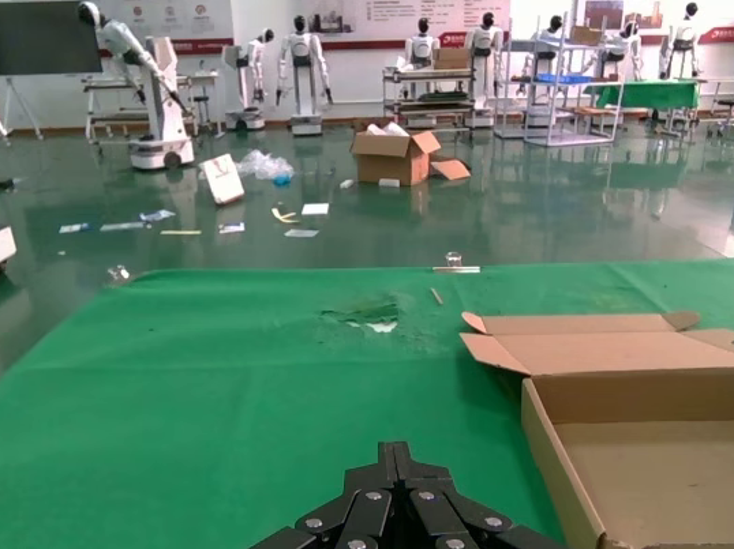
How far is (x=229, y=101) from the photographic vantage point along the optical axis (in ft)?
18.715

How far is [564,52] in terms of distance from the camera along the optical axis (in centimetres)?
477.4

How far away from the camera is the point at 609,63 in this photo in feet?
15.415

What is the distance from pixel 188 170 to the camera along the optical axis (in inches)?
181.96

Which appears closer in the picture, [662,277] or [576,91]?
[662,277]

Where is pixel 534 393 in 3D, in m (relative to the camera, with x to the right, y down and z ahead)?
(0.136, 0.097, 0.435)

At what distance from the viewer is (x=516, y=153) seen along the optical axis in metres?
4.912

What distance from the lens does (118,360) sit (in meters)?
0.586

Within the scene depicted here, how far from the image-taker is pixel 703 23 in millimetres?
5258

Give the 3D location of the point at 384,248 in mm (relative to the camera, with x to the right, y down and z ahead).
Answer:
(94, -142, 2934)

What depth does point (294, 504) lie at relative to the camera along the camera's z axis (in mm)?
393

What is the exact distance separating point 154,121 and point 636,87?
4341mm

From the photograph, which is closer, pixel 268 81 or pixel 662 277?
pixel 662 277

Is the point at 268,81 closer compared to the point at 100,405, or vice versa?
the point at 100,405

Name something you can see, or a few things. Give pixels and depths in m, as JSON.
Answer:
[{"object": "empty box", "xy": [678, 472], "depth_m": 0.408}]

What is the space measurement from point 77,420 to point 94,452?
5.6 cm

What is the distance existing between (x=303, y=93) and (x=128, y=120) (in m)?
1.868

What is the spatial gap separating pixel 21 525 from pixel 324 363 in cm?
28.7
